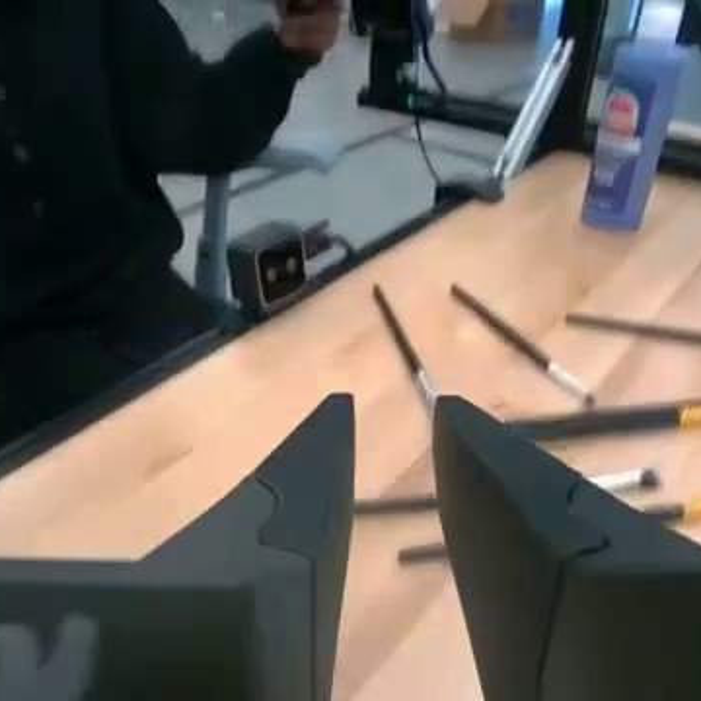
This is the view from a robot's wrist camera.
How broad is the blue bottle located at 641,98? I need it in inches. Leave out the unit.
1.9
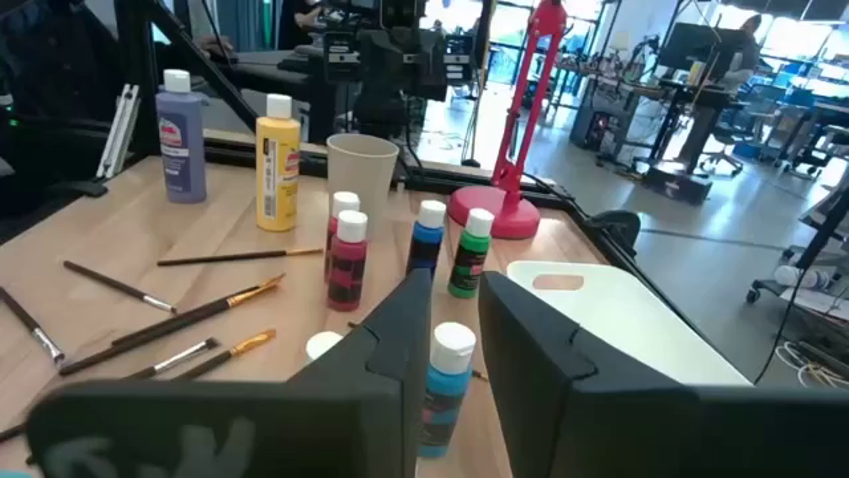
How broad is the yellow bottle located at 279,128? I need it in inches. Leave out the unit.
1.8
